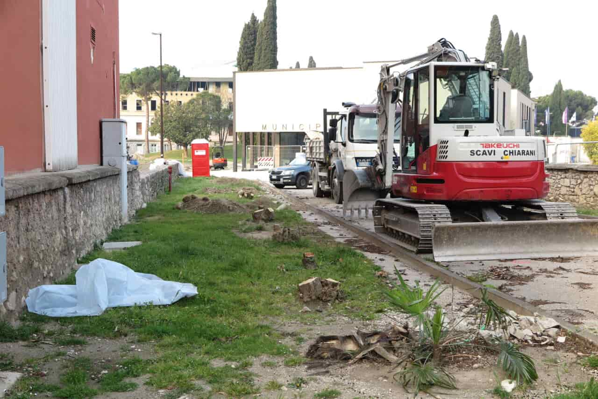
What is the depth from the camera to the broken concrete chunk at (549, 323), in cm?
611.3
